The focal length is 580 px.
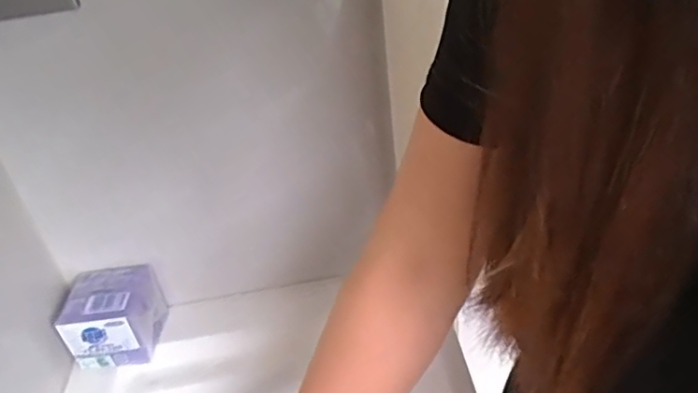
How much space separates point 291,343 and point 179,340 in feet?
0.38

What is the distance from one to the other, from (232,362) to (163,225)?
15.1cm

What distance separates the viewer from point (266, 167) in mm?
563

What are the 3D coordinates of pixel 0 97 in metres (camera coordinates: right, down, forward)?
(-0.286, -0.081, 0.479)

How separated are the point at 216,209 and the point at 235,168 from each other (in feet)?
0.14

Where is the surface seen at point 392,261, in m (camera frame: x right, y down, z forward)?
(0.029, 0.043, 0.387)

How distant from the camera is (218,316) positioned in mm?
619

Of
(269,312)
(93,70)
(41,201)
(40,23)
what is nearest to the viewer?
(40,23)

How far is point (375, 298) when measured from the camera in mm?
397

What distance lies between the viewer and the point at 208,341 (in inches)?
23.43

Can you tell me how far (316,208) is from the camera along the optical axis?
0.57m

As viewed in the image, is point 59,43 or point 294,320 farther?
point 294,320

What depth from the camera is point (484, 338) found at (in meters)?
0.49

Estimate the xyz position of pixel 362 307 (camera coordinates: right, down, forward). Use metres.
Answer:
(0.009, 0.075, 0.400)

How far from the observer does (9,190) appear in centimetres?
52.8

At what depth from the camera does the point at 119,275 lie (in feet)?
1.91

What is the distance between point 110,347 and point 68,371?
5.4 cm

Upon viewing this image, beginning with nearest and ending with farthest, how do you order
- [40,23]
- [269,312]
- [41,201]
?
[40,23], [41,201], [269,312]

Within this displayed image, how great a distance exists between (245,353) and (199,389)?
0.181 ft

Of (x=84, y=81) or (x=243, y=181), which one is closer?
(x=84, y=81)

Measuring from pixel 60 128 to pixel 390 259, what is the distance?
0.33 meters

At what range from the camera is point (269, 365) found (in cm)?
58.0
